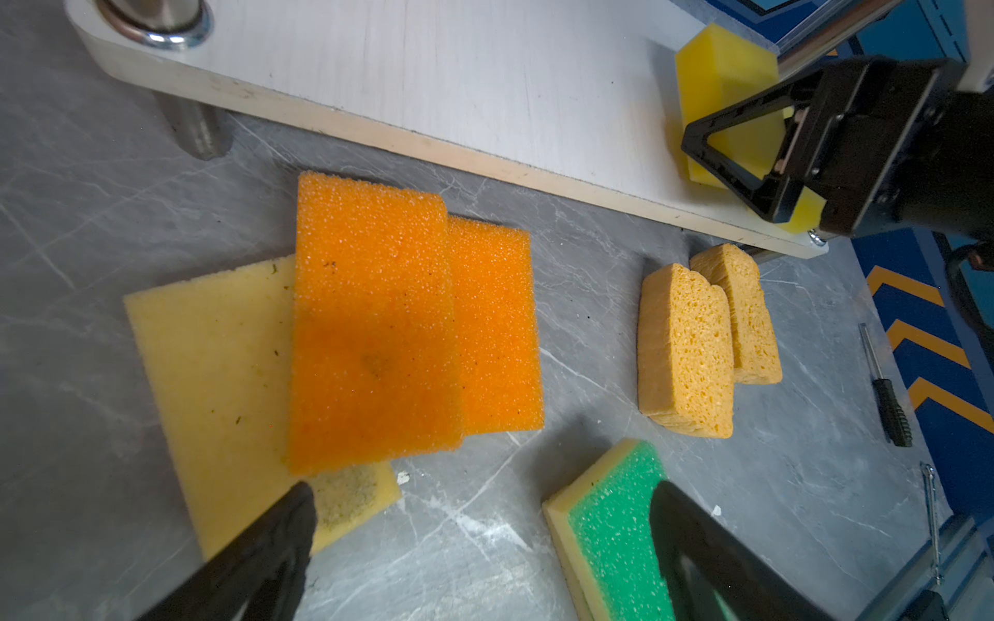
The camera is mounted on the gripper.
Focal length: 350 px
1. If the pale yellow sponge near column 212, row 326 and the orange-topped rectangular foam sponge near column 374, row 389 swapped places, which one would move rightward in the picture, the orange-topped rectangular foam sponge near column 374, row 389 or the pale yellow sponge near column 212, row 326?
The pale yellow sponge
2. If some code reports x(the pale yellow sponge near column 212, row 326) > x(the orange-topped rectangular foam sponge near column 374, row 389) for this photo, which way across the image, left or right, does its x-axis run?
Left
